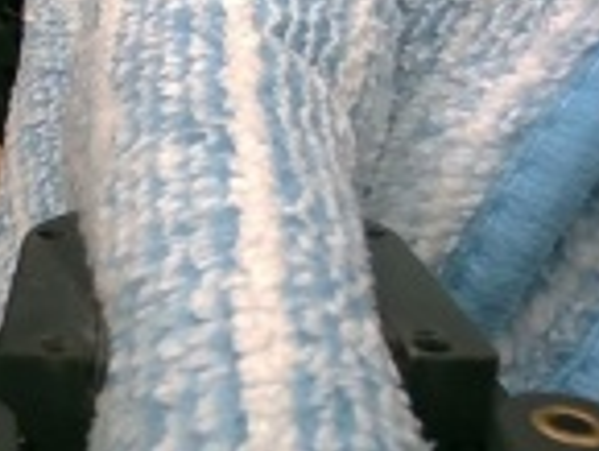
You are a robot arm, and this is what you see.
When you look at this photo, can you tell me which of the two, pixel (262, 80) or pixel (225, 374), is positioned farther away from the camera that took it? Tell me briefly. Probably pixel (262, 80).
closest to cam between pixel (415, 440) and pixel (68, 175)? Tell me briefly. Going with pixel (415, 440).
How far off is pixel (26, 324) from whoever took this picture? Tell me briefly. That's 3.0 in.
Can you tell if pixel (563, 175) is more than 3 in away from the camera? yes
Estimate how far from the lens pixel (584, 208) is. Tell me briefly. Pixel (584, 208) sits about 6.0 in away.
